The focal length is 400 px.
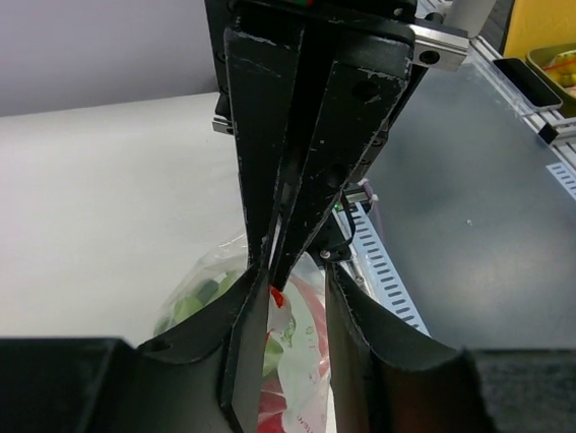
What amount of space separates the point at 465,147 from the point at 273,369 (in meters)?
0.59

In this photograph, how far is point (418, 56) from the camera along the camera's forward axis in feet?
0.40

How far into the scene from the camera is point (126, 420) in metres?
0.04

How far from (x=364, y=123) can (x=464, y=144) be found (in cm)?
61.6

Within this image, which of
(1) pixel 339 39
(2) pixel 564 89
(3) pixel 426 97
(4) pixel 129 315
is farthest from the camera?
(2) pixel 564 89

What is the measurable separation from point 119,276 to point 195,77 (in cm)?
38.9

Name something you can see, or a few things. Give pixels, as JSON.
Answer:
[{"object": "bag film", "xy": [302, 364]}]

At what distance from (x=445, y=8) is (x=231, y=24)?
981 millimetres

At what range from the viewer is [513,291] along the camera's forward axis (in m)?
0.51

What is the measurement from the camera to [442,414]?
38 millimetres

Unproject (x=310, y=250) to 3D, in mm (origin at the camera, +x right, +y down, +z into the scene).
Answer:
(28, 43, 504)

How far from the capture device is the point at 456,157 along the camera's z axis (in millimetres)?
644

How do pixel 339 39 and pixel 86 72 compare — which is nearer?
pixel 339 39

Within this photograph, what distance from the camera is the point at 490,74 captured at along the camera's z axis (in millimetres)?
796

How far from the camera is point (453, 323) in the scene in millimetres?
471

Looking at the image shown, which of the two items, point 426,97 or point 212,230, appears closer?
point 212,230

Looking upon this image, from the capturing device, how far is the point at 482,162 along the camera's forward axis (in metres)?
0.64

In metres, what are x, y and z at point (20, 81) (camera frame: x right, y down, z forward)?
(-0.400, -0.201, 0.594)
